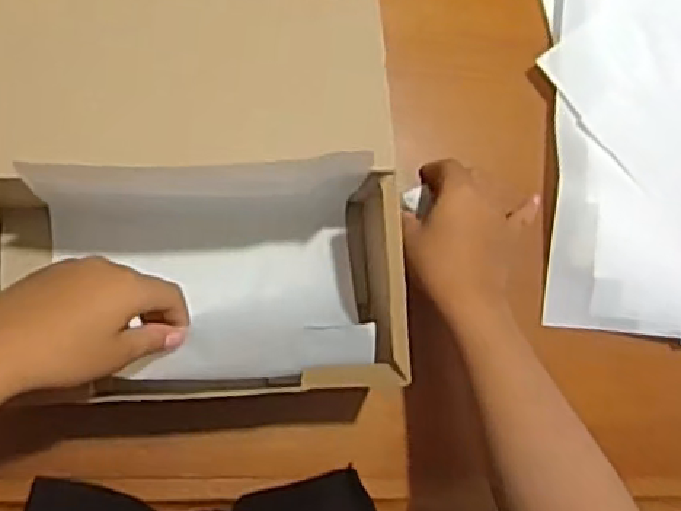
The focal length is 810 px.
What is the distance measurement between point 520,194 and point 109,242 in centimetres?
31.1

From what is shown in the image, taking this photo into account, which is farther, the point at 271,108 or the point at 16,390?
the point at 271,108

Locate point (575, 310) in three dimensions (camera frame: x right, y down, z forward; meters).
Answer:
(0.179, 0.043, 0.639)

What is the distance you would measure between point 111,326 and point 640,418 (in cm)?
45.9

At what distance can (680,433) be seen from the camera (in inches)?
26.40

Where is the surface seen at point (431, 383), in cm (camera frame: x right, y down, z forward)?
(7.2, 10.2, 65.3)

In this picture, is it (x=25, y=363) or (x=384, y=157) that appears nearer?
(x=25, y=363)

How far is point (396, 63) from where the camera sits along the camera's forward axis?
0.660 meters

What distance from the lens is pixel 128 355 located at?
440 millimetres

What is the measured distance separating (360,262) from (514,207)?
4.94 inches

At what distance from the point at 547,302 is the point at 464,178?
13.4 cm

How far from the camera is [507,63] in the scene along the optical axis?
660mm

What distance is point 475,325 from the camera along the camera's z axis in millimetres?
514

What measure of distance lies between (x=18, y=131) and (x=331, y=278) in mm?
239

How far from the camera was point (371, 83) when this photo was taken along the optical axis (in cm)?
53.7

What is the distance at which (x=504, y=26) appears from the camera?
665 millimetres

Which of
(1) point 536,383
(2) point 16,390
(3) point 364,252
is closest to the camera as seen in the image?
(2) point 16,390

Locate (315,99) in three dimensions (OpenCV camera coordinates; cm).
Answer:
(-1.7, -10.0, 52.6)

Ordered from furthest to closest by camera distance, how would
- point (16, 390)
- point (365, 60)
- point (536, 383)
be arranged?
1. point (365, 60)
2. point (536, 383)
3. point (16, 390)

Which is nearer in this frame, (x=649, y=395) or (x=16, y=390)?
(x=16, y=390)

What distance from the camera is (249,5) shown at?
0.542 metres

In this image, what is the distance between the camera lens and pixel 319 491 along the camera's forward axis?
1.752 ft

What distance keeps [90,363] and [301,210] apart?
9.14 inches
